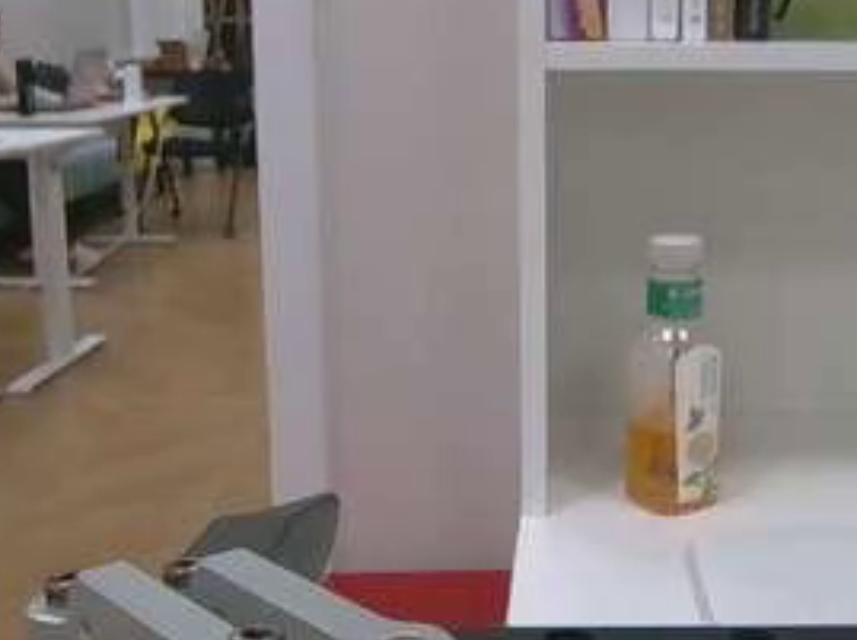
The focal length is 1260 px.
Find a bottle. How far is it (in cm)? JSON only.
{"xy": [673, 370], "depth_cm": 90.0}
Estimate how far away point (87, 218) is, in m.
6.124
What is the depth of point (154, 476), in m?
2.999
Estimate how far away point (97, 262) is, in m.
5.249
